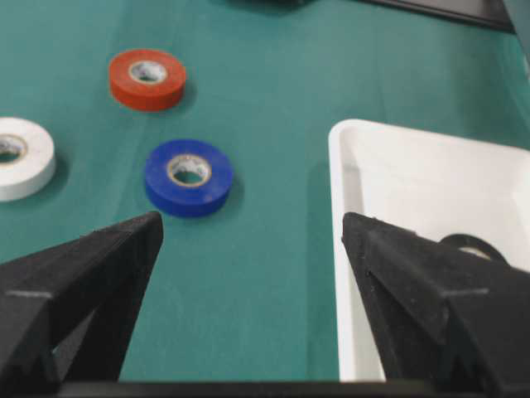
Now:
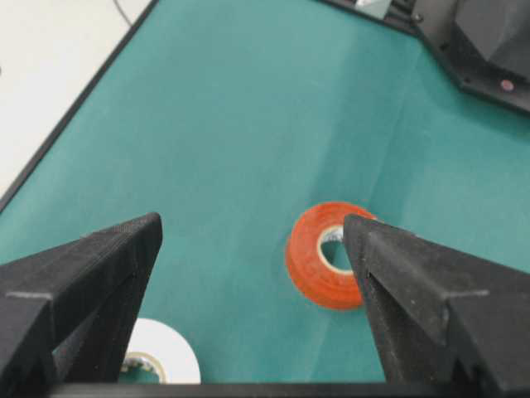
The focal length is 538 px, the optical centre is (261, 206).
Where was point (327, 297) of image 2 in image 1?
[139, 95]
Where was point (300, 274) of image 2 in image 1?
[117, 85]
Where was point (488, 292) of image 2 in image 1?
on the gripper
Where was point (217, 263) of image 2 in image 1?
[59, 95]
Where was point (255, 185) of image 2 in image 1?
[81, 54]
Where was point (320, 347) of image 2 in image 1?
[142, 131]
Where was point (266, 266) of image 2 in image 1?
[96, 94]
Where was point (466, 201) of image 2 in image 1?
[238, 53]
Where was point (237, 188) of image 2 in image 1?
[68, 57]
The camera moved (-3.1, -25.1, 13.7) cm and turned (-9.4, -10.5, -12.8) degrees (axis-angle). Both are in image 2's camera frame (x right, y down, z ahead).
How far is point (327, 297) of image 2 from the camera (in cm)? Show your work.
Same point in image 1: (139, 95)
Lens distortion: small
Without the rotation = (139, 95) rotated by (9.4, 10.5, 12.8) degrees = (274, -12)
Shift in y = -12 - 297 = -309 px
Pixels from centre = -12 - 206 = -218 px
Depth = (focal length * move down - pixels from centre * move ahead) / shift = (538 * (-25.1) - (-218) * 13.7) / (-309) = (-13503.8 - (-2986.6)) / (-309) = -10517.2 / (-309) = 34.0 cm
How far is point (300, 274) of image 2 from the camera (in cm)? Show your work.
Same point in image 1: (117, 85)
Lens distortion: small
Without the rotation = (117, 85) rotated by (9.4, 10.5, 12.8) degrees = (254, -26)
Shift in y = -26 - 274 = -300 px
Pixels from centre = -26 - 206 = -232 px
Depth = (focal length * move down - pixels from centre * move ahead) / shift = (538 * (-25.1) - (-232) * 13.7) / (-300) = (-13503.8 - (-3178.4)) / (-300) = -10325.4 / (-300) = 34.4 cm
